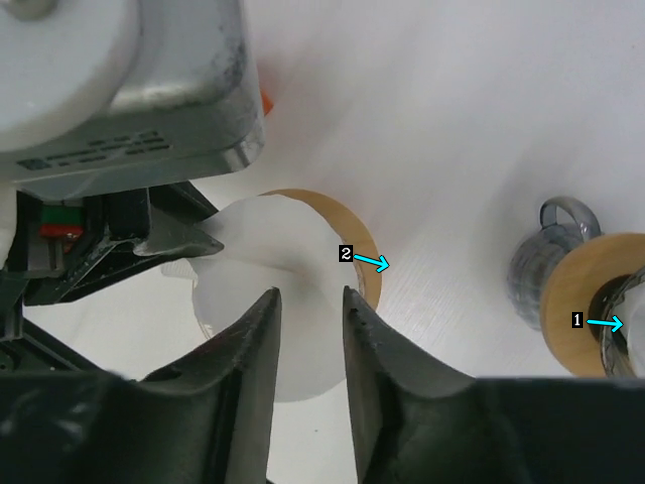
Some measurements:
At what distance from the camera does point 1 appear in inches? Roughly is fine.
9 inches
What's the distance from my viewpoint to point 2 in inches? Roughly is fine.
16 inches
